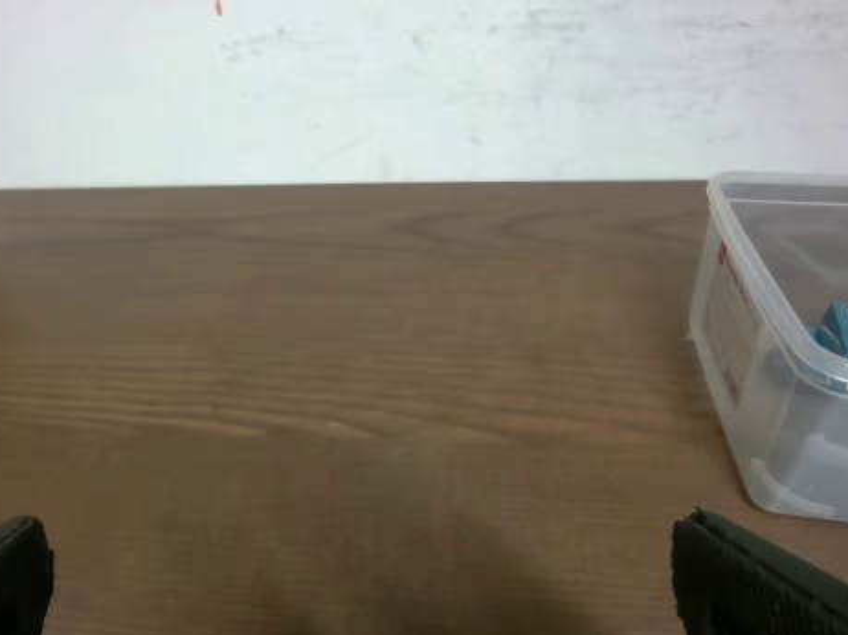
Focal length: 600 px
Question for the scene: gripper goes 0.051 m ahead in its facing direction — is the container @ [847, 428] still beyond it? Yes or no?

yes

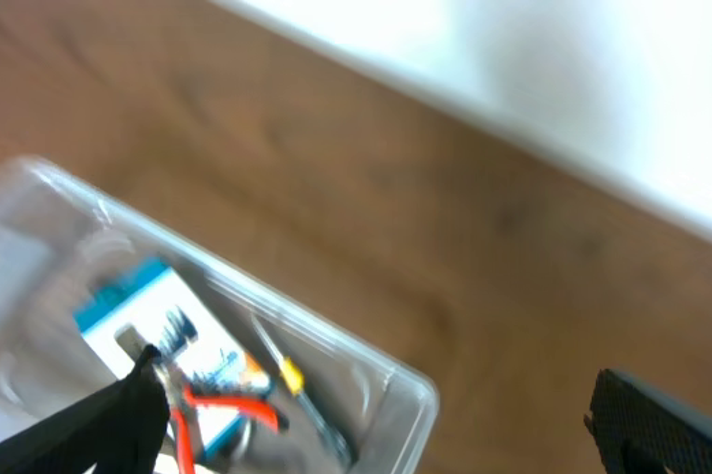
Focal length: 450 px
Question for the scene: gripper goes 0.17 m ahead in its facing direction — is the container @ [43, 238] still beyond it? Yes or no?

yes

